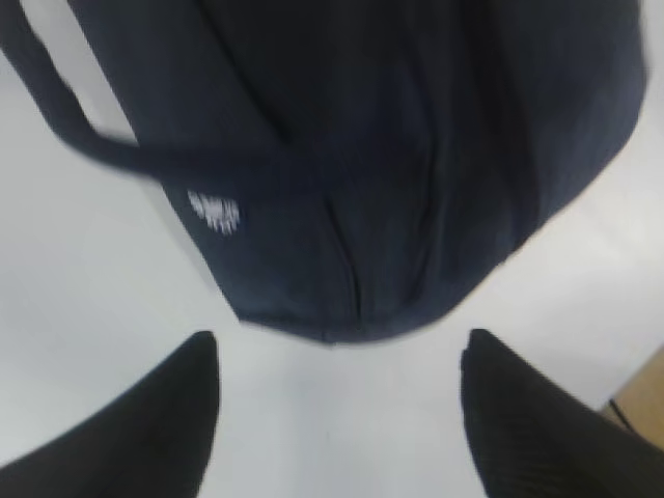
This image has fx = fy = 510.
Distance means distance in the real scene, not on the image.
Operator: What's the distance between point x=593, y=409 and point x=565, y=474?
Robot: 13.7 inches.
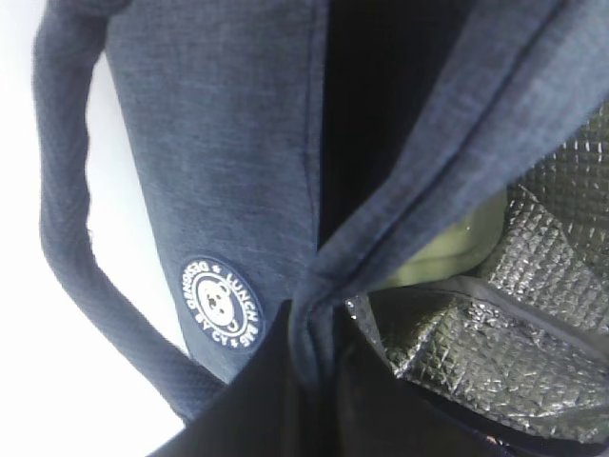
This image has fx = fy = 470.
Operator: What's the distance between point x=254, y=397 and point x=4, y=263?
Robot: 6.1 inches.
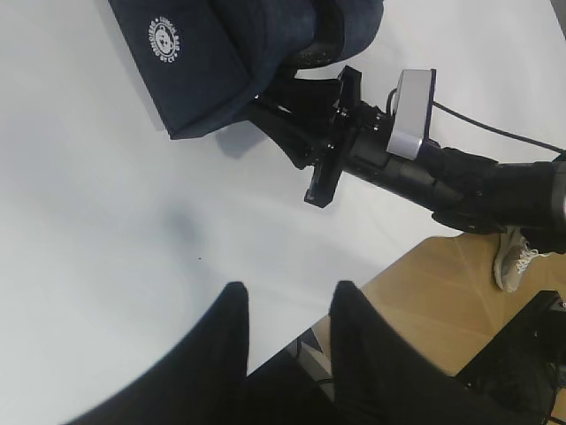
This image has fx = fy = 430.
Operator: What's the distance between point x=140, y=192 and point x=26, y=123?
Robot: 4.1 inches.
